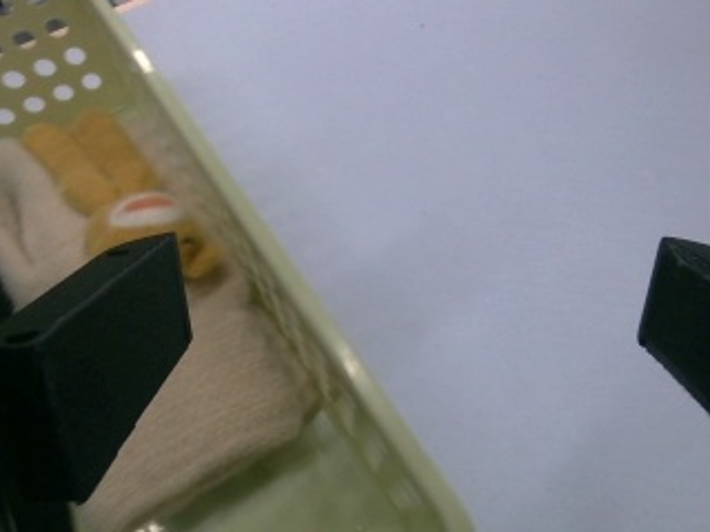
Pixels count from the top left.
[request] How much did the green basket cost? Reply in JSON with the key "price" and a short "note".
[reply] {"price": null, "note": "The photo doesn't show what the basket cost."}
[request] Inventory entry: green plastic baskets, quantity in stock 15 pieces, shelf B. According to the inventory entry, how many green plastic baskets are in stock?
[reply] The entry lists 15 pieces in stock.
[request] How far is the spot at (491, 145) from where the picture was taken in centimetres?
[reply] 26.6 centimeters
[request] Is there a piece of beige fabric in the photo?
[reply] Yes, there is.
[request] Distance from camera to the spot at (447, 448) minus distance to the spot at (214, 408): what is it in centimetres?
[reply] 3.1 centimeters
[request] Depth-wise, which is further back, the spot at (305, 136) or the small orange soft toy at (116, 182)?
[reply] the spot at (305, 136)
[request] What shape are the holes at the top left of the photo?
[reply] The holes are round.
